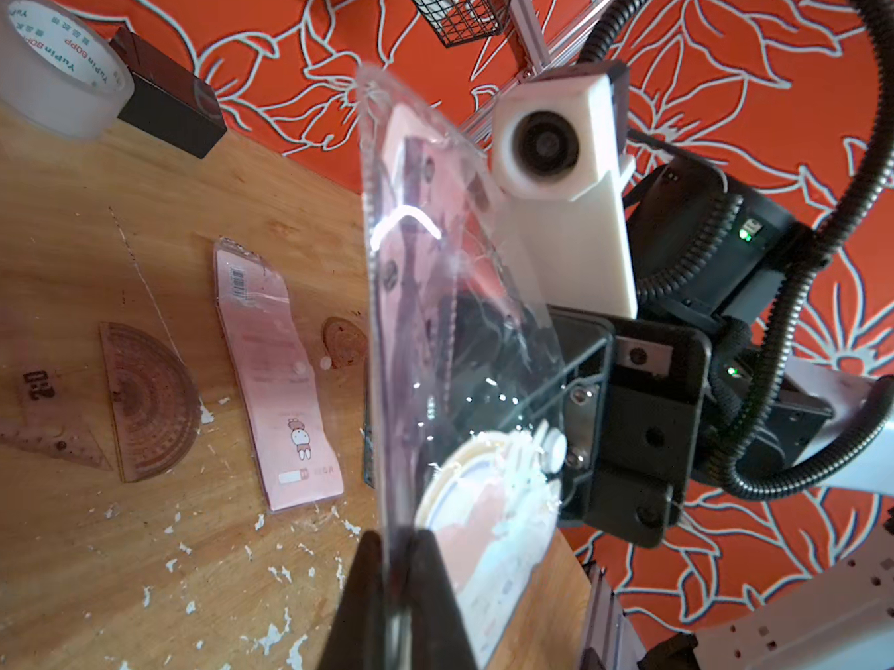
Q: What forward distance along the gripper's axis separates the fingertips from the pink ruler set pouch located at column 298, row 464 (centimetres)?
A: 19.0 cm
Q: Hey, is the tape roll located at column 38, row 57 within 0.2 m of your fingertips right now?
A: no
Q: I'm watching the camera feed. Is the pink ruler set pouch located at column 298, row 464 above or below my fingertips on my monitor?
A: above
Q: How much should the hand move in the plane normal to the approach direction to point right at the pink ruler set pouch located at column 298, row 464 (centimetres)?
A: left by 7.5 cm and down by 17.1 cm
